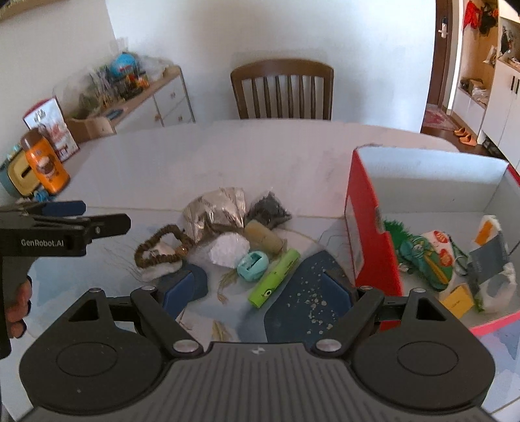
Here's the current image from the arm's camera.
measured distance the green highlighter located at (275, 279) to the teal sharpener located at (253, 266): 2.9 cm
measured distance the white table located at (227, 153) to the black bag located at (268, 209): 20.5 cm
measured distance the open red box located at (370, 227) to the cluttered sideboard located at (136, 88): 110.4 cm
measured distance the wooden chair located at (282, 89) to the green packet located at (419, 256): 101.1 cm
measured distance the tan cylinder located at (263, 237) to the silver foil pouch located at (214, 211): 7.0 cm
